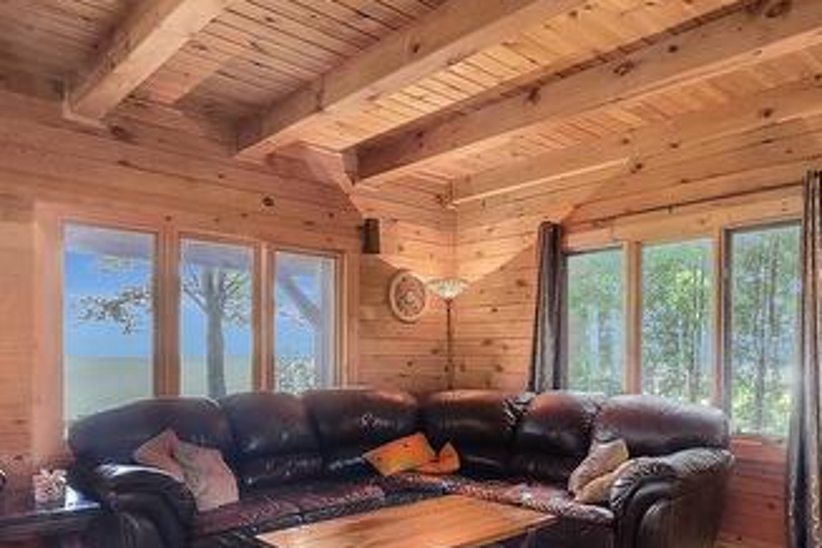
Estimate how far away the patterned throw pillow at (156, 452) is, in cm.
342.2
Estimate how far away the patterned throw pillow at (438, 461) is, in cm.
452.7
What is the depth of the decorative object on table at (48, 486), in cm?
305.7
